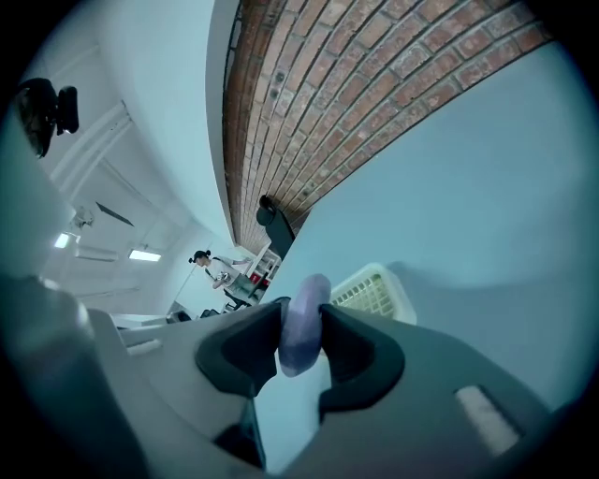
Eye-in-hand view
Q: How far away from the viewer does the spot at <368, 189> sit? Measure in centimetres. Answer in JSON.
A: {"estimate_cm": 35.9}
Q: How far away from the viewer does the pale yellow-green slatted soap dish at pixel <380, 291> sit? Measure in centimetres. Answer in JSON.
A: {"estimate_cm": 14.0}
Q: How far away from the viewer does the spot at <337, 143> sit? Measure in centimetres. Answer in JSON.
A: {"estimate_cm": 47.9}
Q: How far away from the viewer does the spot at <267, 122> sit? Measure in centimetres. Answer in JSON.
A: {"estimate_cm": 51.5}
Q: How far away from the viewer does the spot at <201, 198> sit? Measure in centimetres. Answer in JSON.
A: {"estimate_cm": 147.4}
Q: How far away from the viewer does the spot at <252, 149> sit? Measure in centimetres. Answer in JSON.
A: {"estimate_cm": 68.9}
